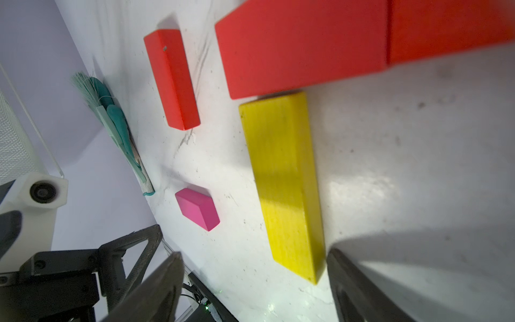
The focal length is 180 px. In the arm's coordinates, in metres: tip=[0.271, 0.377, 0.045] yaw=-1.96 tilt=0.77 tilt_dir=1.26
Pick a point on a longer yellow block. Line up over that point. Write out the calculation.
Longer yellow block: pixel (274, 119)
Where the gripper would land: (273, 241)
Error right in the picture ≈ -0.004 m
Error up in the picture ≈ 0.068 m
Picture right, in the arm's axes = (cos(yaw), sin(yaw)) = (cos(-1.96), sin(-1.96)) = (-0.379, -0.925)
Picture up, in the arm's axes = (-sin(yaw), cos(yaw)) = (0.925, -0.379)
Move = error right * picture right + error up * picture up = -0.004 * (-0.379, -0.925) + 0.068 * (0.925, -0.379) = (0.064, -0.022) m
New position = tip + move = (0.271, 0.377) + (0.064, -0.022) = (0.335, 0.355) m
Length of the move = sqrt(0.064^2 + (-0.022)^2) = 0.068 m
Lined up before moving (within 0.02 m)? 0.068 >= 0.02, so no
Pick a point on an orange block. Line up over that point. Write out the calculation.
Orange block: pixel (433, 27)
Where the gripper would land: (273, 241)
Error right in the picture ≈ 0.035 m
Error up in the picture ≈ 0.094 m
Picture right, in the arm's axes = (cos(yaw), sin(yaw)) = (cos(-1.96), sin(-1.96)) = (-0.379, -0.925)
Picture up, in the arm's axes = (-sin(yaw), cos(yaw)) = (0.925, -0.379)
Move = error right * picture right + error up * picture up = 0.035 * (-0.379, -0.925) + 0.094 * (0.925, -0.379) = (0.074, -0.068) m
New position = tip + move = (0.271, 0.377) + (0.074, -0.068) = (0.345, 0.309) m
Length of the move = sqrt(0.074^2 + (-0.068)^2) = 0.100 m
Lined up before moving (within 0.02 m)? 0.100 >= 0.02, so no
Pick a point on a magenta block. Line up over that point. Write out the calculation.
Magenta block: pixel (195, 204)
Where the gripper would land: (273, 241)
Error right in the picture ≈ -0.092 m
Error up in the picture ≈ -0.032 m (measured in the arm's xy plane; from this camera angle, the point appears above the landing spot)
Picture right, in the arm's axes = (cos(yaw), sin(yaw)) = (cos(-1.96), sin(-1.96)) = (-0.379, -0.925)
Picture up, in the arm's axes = (-sin(yaw), cos(yaw)) = (0.925, -0.379)
Move = error right * picture right + error up * picture up = -0.092 * (-0.379, -0.925) + (-0.032) * (0.925, -0.379) = (0.005, 0.097) m
New position = tip + move = (0.271, 0.377) + (0.005, 0.097) = (0.276, 0.474) m
Length of the move = sqrt(0.005^2 + 0.097^2) = 0.097 m
Lined up before moving (within 0.02 m)? 0.097 >= 0.02, so no
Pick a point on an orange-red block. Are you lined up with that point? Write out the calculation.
Orange-red block: pixel (163, 41)
Where the gripper would land: (273, 241)
Error right in the picture ≈ -0.093 m
Error up in the picture ≈ 0.094 m
Picture right, in the arm's axes = (cos(yaw), sin(yaw)) = (cos(-1.96), sin(-1.96)) = (-0.379, -0.925)
Picture up, in the arm's axes = (-sin(yaw), cos(yaw)) = (0.925, -0.379)
Move = error right * picture right + error up * picture up = -0.093 * (-0.379, -0.925) + 0.094 * (0.925, -0.379) = (0.122, 0.050) m
New position = tip + move = (0.271, 0.377) + (0.122, 0.050) = (0.393, 0.427) m
Length of the move = sqrt(0.122^2 + 0.050^2) = 0.132 m
Lined up (within 0.02 m)? 0.132 >= 0.02, so no
